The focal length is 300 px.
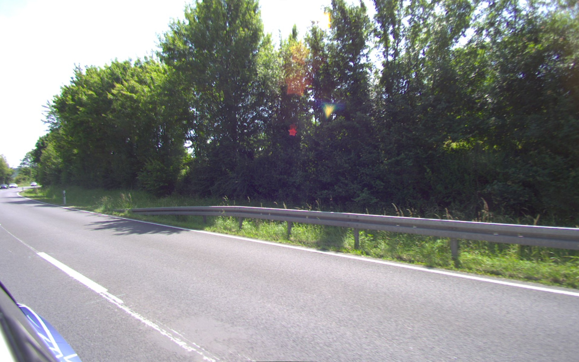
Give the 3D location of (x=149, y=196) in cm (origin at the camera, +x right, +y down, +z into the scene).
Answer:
(-1007, 122, 2232)

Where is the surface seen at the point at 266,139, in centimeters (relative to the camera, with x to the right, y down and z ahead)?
(-91, -194, 1487)

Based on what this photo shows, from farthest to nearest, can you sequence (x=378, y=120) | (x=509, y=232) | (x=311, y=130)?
(x=311, y=130)
(x=378, y=120)
(x=509, y=232)

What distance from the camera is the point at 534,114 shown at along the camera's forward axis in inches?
285

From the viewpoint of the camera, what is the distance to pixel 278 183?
13.9m

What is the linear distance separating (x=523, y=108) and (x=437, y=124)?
6.93 ft

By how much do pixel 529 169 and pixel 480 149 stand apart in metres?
1.34

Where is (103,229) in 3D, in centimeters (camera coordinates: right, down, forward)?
(-644, 169, 1067)

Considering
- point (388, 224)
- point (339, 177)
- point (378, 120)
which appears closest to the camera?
point (388, 224)

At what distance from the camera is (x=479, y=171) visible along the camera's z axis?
8623 millimetres

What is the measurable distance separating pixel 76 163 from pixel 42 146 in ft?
118

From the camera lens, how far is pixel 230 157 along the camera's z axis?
54.6ft

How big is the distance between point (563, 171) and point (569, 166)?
0.21 metres

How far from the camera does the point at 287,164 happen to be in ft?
44.3

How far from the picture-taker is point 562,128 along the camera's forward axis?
6677 mm

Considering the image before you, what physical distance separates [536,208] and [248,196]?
11.4 meters

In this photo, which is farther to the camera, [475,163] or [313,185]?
[313,185]

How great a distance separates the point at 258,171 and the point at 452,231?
412 inches

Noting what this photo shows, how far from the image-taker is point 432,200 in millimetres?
9417

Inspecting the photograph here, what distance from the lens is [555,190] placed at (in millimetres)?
7187

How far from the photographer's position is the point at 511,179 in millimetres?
7974

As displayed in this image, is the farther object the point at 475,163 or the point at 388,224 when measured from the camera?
the point at 475,163
